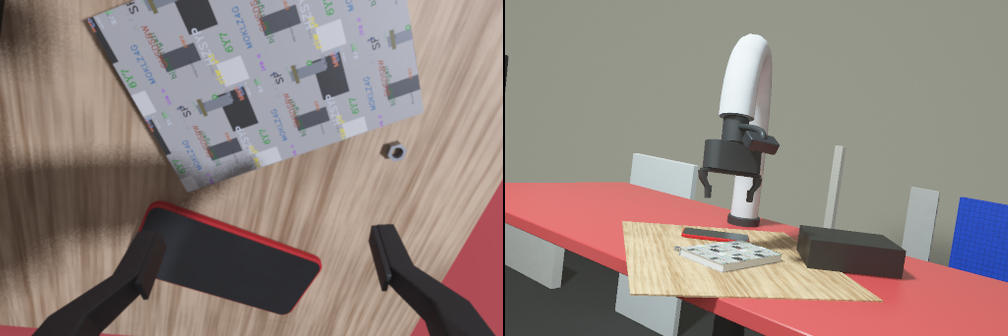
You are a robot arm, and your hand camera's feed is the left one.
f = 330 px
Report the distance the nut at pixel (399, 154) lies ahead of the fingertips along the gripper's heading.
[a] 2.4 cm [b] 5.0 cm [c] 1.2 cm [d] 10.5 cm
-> [d] 10.5 cm
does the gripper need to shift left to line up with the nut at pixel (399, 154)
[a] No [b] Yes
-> [a] No
